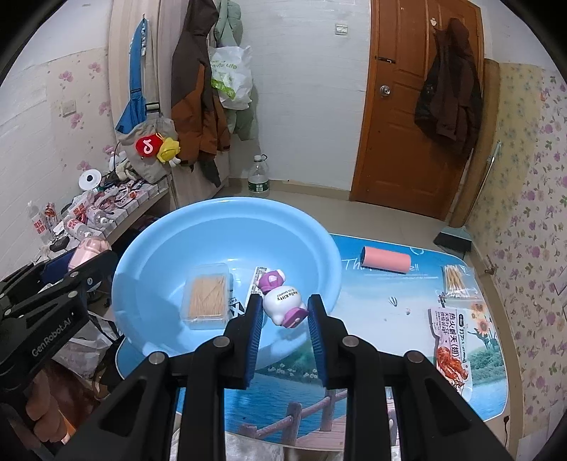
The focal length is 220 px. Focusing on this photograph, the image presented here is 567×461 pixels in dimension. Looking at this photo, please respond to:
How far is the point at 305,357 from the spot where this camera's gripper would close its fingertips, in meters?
0.138

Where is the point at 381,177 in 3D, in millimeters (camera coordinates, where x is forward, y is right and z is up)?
(1452, 729, 488)

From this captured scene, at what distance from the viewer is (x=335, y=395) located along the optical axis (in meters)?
0.188

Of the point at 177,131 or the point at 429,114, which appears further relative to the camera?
the point at 429,114

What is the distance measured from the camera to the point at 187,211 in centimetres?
29.4

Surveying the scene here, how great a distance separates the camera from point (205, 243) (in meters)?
0.315

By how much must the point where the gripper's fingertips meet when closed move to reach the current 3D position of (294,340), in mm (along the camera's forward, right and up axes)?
(19, 7, -35)

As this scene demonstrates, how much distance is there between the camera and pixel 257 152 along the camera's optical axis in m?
1.553

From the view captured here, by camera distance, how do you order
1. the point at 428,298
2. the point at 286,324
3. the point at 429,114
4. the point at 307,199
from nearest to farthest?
the point at 286,324 < the point at 428,298 < the point at 429,114 < the point at 307,199

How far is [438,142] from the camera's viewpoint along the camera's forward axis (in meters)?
1.120

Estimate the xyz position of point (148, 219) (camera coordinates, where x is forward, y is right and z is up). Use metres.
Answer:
(0.999, -0.732, 0.129)

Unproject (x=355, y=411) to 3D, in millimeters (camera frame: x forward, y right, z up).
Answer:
(42, 19, -45)

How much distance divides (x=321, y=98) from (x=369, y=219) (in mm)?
910

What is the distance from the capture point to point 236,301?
0.927ft

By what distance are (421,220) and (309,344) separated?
1675 mm

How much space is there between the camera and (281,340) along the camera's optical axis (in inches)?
5.89

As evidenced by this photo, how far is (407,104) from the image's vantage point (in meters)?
1.059

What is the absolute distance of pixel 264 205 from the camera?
310mm

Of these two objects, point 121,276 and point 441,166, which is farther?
point 441,166

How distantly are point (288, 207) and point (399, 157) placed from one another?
1.426 metres

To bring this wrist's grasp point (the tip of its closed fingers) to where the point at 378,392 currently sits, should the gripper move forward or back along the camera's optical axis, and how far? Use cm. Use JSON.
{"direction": "back", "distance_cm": 8.2}

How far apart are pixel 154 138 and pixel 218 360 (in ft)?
3.255

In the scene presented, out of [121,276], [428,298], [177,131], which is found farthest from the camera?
[177,131]

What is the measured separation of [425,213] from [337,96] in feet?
3.783

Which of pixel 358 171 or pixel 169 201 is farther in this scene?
pixel 358 171

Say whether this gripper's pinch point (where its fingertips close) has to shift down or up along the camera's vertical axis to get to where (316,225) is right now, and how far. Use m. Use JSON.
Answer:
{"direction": "up", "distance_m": 0.059}

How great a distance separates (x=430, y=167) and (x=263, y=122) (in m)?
1.281
